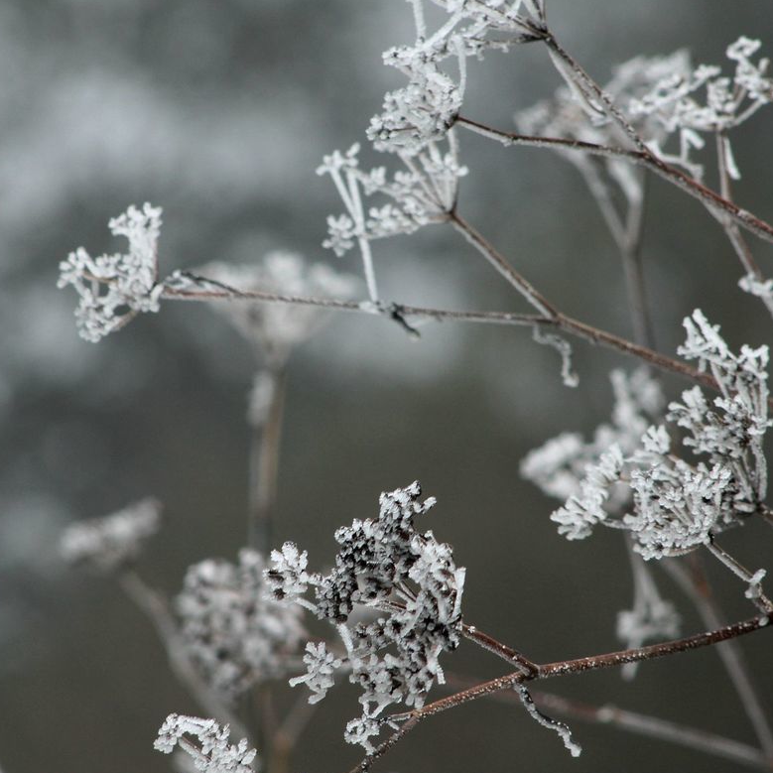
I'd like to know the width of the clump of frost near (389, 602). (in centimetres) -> 2.6 cm.
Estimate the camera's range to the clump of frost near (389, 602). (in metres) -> 0.206 m.
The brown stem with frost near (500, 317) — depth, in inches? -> 9.1 in.
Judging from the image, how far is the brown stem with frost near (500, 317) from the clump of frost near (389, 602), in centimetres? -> 5.2 cm.
